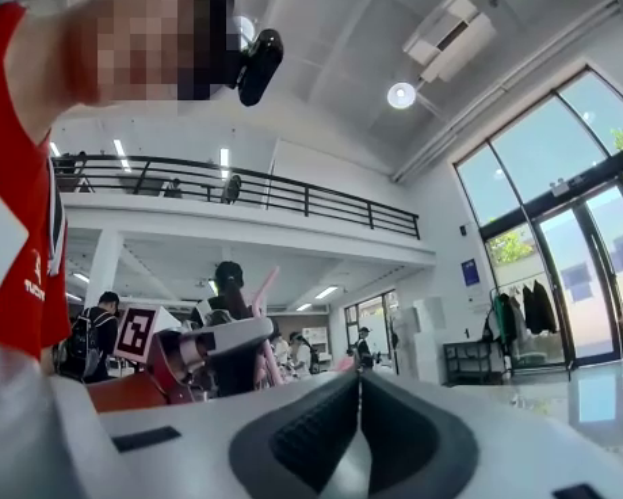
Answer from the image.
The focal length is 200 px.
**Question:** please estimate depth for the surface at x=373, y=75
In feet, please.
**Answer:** 11.4 feet

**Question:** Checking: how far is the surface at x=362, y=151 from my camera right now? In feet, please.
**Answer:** 14.9 feet

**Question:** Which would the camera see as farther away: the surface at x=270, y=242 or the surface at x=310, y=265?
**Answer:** the surface at x=310, y=265

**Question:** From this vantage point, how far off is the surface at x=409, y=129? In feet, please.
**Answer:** 14.5 feet

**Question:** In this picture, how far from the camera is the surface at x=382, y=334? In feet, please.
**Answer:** 15.6 feet

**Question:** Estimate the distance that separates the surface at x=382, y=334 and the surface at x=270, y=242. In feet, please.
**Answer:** 12.6 feet

